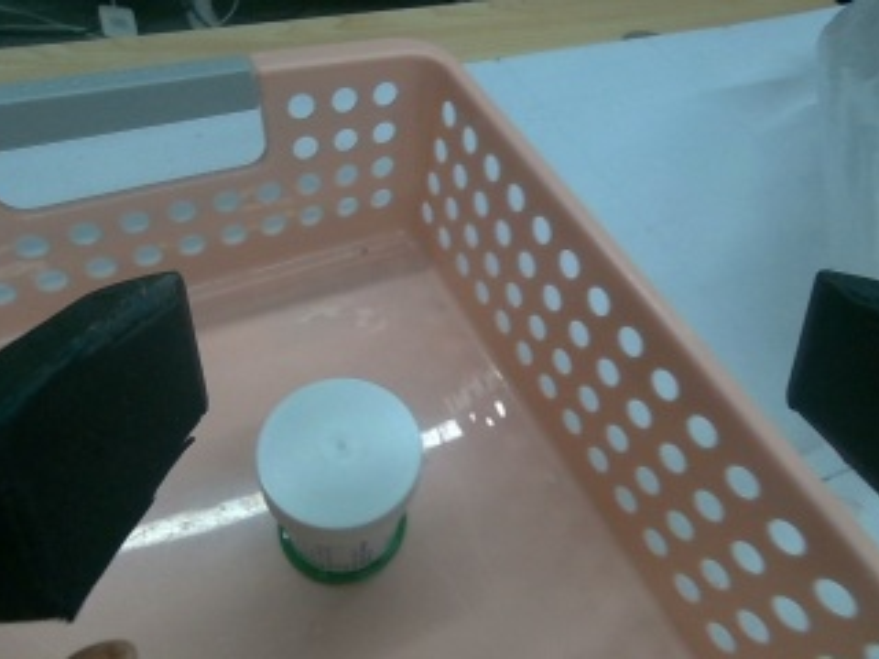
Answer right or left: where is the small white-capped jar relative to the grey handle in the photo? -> right
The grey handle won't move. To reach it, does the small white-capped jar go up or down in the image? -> up
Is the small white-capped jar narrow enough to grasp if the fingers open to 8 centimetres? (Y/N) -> Y
